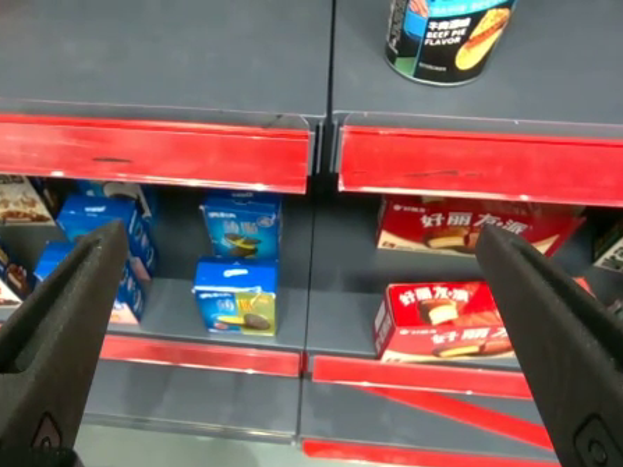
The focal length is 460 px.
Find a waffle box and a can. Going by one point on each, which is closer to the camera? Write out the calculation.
Waffle box: at (428, 223), depth ≈ 67.1 cm
Can: at (443, 35), depth ≈ 25.9 cm
Depths: 25.9 < 67.1
Closer: can
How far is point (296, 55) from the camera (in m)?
0.309
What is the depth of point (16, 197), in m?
0.701
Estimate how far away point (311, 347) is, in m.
0.652
